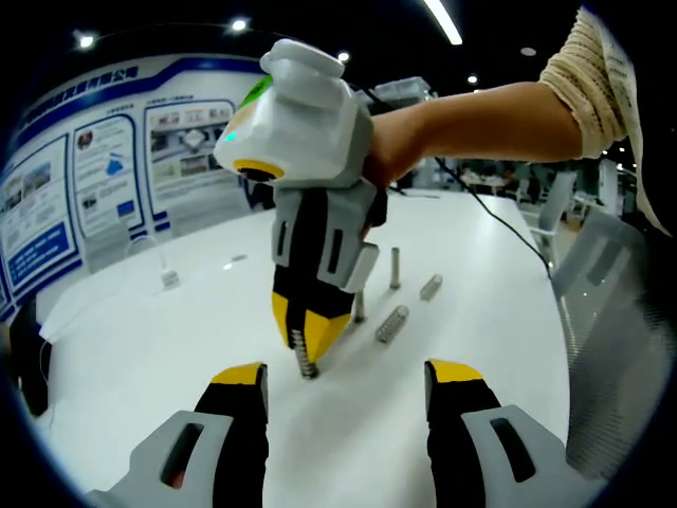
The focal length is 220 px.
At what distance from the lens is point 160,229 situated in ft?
4.899

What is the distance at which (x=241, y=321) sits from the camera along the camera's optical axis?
0.846ft

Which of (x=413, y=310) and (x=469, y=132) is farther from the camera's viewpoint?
(x=413, y=310)

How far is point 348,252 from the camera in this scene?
127 mm

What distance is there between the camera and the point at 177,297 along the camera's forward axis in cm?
31.2

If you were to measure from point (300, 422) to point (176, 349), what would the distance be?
7.08 inches

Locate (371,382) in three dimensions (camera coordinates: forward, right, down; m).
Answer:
(0.167, 0.025, 0.103)

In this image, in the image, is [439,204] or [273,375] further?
[439,204]

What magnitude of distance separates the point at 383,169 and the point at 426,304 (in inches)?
7.57

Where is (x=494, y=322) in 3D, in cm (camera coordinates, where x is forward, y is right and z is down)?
(21.1, 17.8, 7.4)

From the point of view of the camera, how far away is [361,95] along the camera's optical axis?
2.287 metres

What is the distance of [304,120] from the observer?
8.3 centimetres

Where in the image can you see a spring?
(305, 355)

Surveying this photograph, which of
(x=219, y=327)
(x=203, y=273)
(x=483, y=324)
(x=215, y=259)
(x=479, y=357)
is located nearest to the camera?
(x=479, y=357)

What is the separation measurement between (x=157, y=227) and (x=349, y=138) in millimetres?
2130

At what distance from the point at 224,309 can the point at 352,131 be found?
0.284 m

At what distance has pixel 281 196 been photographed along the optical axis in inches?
6.32

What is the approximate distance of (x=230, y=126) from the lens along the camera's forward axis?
3.57 inches
